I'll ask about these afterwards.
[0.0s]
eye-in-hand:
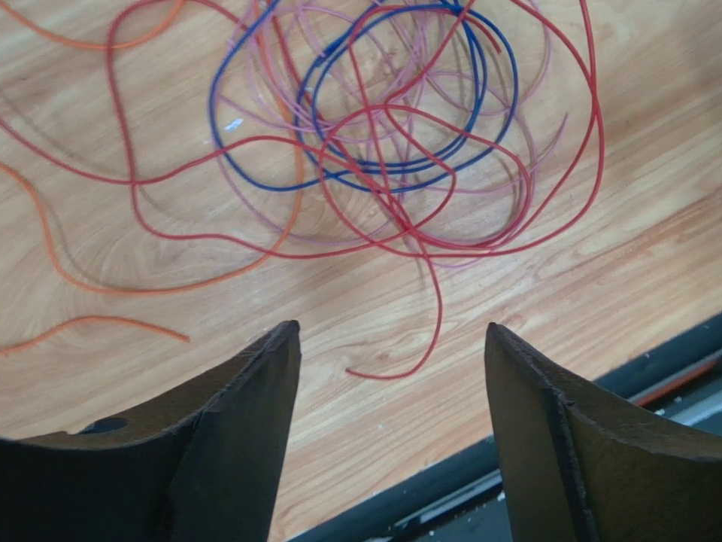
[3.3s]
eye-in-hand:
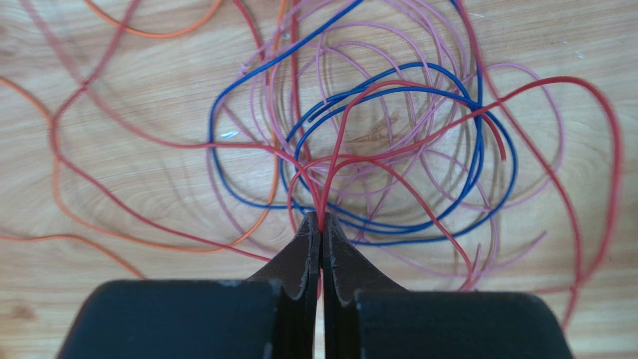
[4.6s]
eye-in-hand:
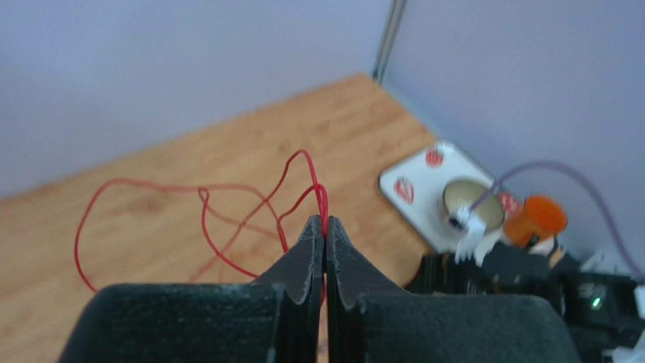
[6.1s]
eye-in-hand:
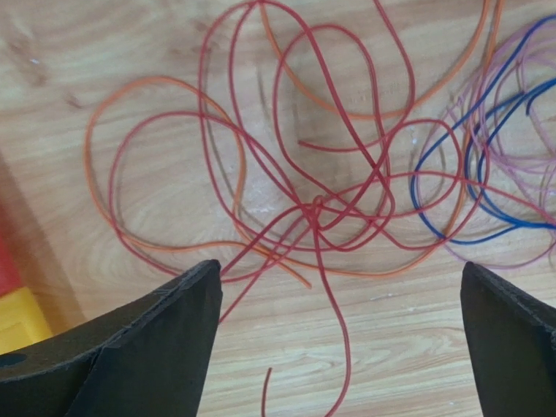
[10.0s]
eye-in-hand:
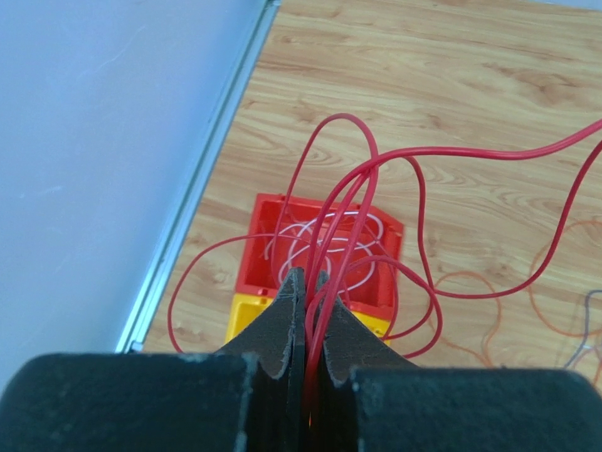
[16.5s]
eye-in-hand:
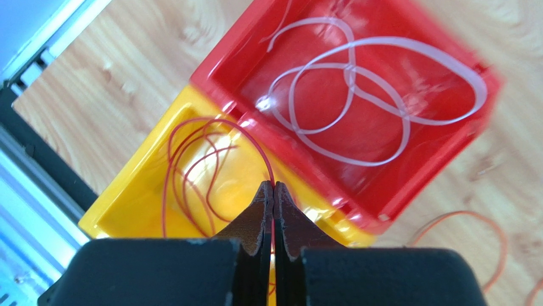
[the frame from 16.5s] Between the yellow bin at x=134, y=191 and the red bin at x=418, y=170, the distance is 21 centimetres.
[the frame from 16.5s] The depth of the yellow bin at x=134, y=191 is 19 centimetres.
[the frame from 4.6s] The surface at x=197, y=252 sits 60 centimetres from the camera.
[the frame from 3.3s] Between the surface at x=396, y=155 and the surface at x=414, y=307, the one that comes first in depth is the surface at x=414, y=307.
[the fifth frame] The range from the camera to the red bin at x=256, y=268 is 49 centimetres.
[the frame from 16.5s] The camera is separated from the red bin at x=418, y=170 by 20 centimetres.
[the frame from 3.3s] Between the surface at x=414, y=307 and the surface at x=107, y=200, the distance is 20 centimetres.
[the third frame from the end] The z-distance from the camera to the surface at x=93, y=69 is 26 centimetres.
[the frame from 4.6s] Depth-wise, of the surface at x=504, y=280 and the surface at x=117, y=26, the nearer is the surface at x=504, y=280.
